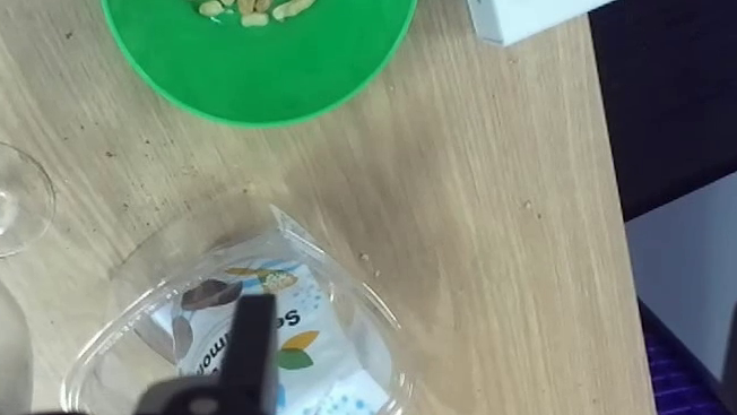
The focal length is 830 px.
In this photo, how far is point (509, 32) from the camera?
1.520 ft

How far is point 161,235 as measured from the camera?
0.528 m

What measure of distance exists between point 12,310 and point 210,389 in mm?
315

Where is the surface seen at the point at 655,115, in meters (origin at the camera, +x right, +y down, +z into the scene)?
(0.564, -0.180, 1.647)

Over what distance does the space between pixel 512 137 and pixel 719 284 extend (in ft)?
3.679

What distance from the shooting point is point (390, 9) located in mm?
436

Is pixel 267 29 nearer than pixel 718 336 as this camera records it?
Yes

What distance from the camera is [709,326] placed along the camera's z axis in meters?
1.458

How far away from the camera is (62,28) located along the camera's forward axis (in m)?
0.455

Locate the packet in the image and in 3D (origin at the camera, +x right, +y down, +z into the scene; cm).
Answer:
(322, 381), at (-2.3, 8.6, 40.6)

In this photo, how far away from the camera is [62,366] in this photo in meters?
0.556

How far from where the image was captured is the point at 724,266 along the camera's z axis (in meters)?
1.554

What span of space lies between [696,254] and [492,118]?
1192 mm

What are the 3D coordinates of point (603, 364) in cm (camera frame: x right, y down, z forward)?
(19.2, 12.9, 68.1)

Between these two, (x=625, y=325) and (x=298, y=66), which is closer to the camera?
(x=298, y=66)

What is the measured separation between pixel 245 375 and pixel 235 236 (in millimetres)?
422

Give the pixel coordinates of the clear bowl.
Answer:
[402,370]

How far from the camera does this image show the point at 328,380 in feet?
1.328

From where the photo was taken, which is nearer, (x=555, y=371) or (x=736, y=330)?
(x=736, y=330)
